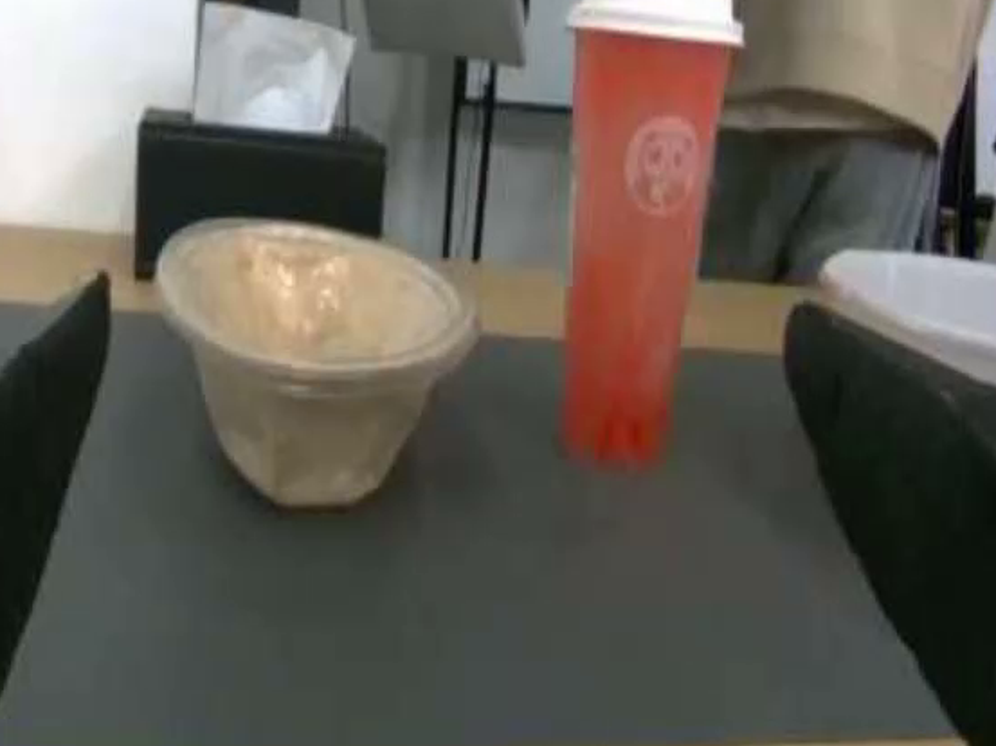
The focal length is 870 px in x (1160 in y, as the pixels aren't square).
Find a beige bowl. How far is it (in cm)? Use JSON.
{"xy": [339, 372], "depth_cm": 32.9}
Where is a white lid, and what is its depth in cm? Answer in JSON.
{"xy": [651, 8], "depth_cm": 41.6}
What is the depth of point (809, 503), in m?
0.45
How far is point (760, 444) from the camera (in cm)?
52.2
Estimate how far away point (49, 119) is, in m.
0.81
